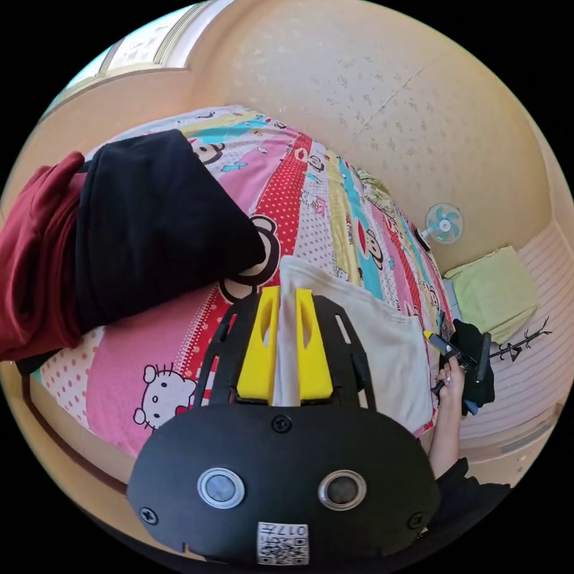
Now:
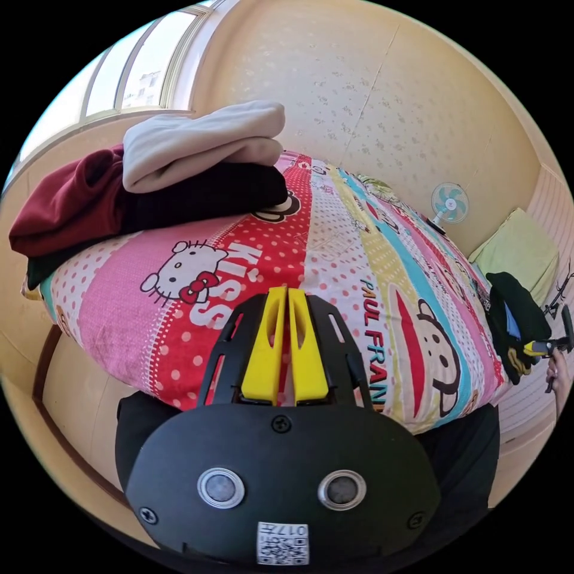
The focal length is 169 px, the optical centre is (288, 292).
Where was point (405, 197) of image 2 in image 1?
[401, 202]
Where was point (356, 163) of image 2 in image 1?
[360, 156]
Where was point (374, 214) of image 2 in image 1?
[362, 245]
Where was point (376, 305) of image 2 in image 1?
hidden
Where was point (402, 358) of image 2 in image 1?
hidden
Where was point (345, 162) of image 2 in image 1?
[348, 152]
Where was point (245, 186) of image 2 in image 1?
[212, 264]
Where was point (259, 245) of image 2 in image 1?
hidden
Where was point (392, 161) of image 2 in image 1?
[399, 165]
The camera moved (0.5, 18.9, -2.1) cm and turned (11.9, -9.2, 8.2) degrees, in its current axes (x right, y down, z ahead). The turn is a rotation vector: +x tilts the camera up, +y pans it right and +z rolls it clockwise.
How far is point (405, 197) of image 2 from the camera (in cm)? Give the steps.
Same point in image 1: (401, 202)
Lens distortion: too large to triangulate
Depth by eye ≈ 122.9 cm
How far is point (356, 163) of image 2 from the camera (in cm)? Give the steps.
Same point in image 1: (360, 156)
Lens distortion: too large to triangulate
Depth by eye ≈ 114.4 cm
